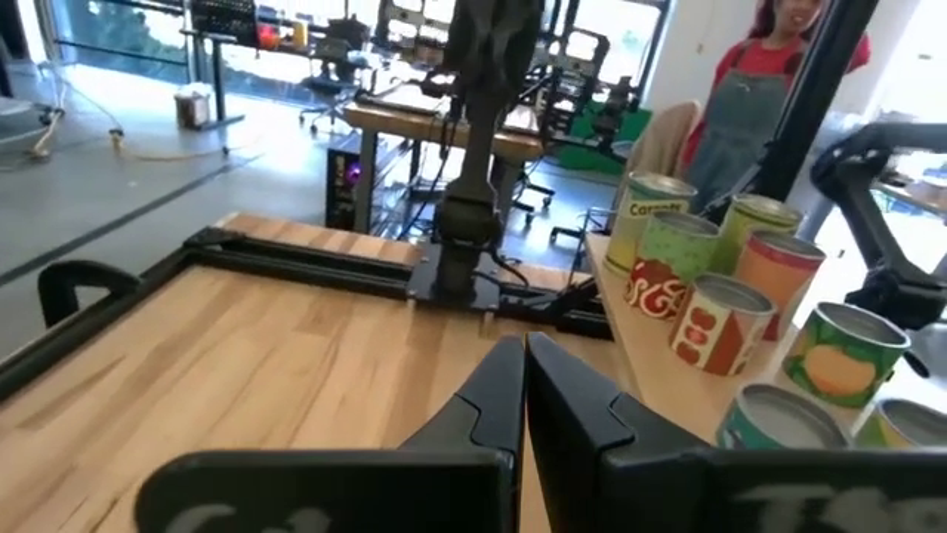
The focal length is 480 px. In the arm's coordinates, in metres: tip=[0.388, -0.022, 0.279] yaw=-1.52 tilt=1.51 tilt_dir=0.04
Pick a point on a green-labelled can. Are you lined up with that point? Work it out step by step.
Green-labelled can: at (850, 345)
Spot straight below the gripper: below the picture
Error right in the picture ≈ 0.275 m
Error up in the picture ≈ 0.198 m
Picture right, in the arm's axes = (cos(yaw), sin(yaw)) = (cos(-1.52), sin(-1.52)) = (0.051, -0.999)
Picture up, in the arm's axes = (-sin(yaw), cos(yaw)) = (0.999, 0.051)
Move = error right × picture right + error up × picture up = 0.275 × (0.051, -0.999) + 0.198 × (0.999, 0.051) = (0.212, -0.265) m
Target = tip + move = (0.388, -0.022) + (0.212, -0.265) = (0.600, -0.287) m
Distance to move = √(0.212² + (-0.265)²) = 0.339 m
Lined up (within 0.02 m)? 0.339 ≥ 0.02, so no
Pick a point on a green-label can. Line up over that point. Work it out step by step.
Green-label can: at (659, 193)
Spot straight below the gripper: below the picture
Error right in the picture ≈ 0.172 m
Error up in the picture ≈ 0.361 m
Picture right, in the arm's axes = (cos(yaw), sin(yaw)) = (cos(-1.52), sin(-1.52)) = (0.051, -0.999)
Picture up, in the arm's axes = (-sin(yaw), cos(yaw)) = (0.999, 0.051)
Move = error right × picture right + error up × picture up = 0.172 × (0.051, -0.999) + 0.361 × (0.999, 0.051) = (0.369, -0.153) m
Target = tip + move = (0.388, -0.022) + (0.369, -0.153) = (0.757, -0.175) m
Distance to move = √(0.369² + (-0.153)²) = 0.399 m
Lined up before the move (within 0.02 m)? 0.399 ≥ 0.02, so no
